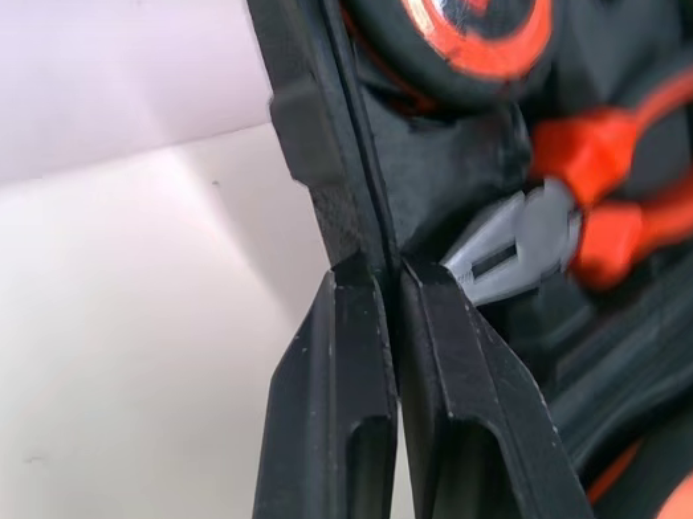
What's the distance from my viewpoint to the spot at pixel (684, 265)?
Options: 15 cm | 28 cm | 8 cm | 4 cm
15 cm
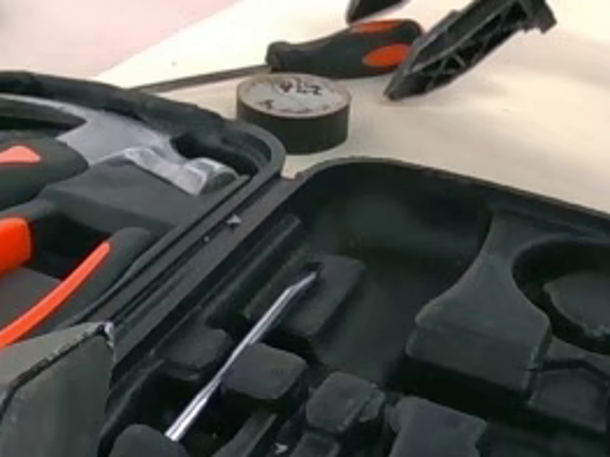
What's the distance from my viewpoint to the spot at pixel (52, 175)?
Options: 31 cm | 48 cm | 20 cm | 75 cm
31 cm
